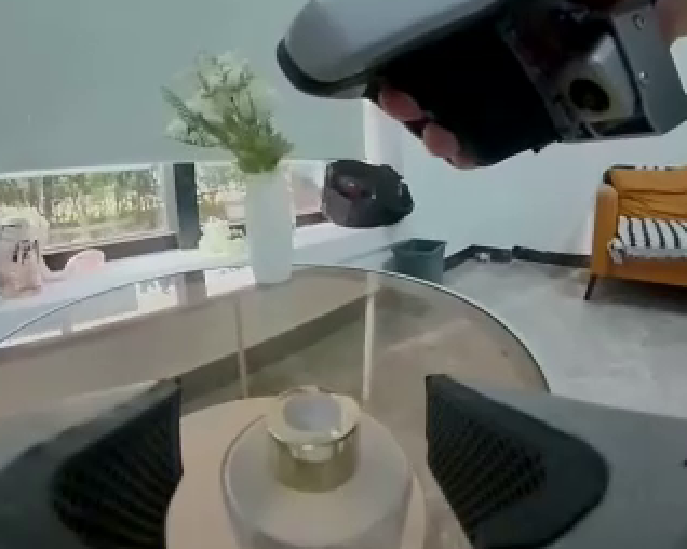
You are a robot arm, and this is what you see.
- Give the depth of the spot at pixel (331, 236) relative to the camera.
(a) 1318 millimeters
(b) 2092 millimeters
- a
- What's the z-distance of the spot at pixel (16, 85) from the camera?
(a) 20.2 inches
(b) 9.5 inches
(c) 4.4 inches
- a
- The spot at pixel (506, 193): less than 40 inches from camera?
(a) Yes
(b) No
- b
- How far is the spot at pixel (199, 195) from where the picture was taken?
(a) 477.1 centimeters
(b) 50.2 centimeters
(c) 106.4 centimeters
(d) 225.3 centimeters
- c
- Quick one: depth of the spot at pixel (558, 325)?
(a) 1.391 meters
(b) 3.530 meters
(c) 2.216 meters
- a
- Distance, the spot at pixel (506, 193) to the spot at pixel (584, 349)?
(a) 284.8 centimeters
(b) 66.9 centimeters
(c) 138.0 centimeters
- c
